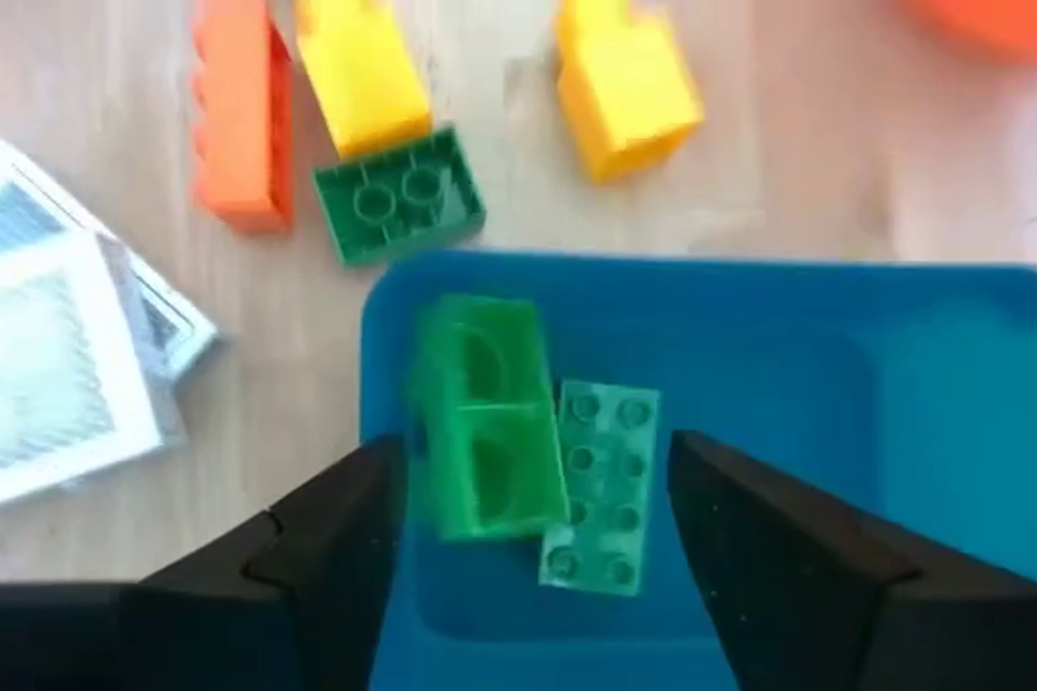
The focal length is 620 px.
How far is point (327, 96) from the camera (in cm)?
18.6
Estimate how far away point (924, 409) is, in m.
0.200
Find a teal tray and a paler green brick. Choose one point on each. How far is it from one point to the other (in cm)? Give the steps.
Teal tray: pixel (934, 442), depth: about 19.7 cm
Paler green brick: pixel (598, 507), depth: about 18.8 cm
Offset across the image: about 11.1 cm
Depth offset = 19.7 - 18.8 = 0.9 cm
Distance = sqrt(offset across the image^2 + depth offset^2) = sqrt(11.1^2 + 0.9^2) = 11.1 cm
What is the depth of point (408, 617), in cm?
20.2
